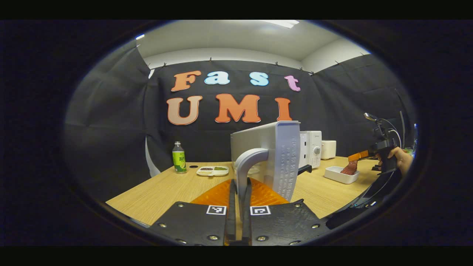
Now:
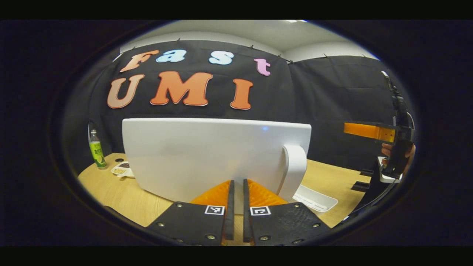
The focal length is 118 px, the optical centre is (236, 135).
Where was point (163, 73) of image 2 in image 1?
[219, 95]
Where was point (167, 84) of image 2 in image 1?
[226, 105]
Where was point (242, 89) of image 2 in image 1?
[283, 106]
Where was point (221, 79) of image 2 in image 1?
[266, 99]
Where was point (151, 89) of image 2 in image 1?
[213, 109]
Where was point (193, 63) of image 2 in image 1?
[240, 85]
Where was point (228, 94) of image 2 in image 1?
[273, 111]
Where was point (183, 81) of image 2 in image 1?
[238, 102]
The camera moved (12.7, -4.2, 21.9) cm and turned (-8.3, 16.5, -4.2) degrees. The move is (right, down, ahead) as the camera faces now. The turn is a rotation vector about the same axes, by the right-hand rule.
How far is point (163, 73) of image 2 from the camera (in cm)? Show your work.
Match in image 1: (219, 95)
Lens distortion: too large to triangulate
Estimated depth ≈ 57.7 cm
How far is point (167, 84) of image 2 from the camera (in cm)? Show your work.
Match in image 1: (226, 105)
Lens distortion: too large to triangulate
Estimated depth ≈ 60.2 cm
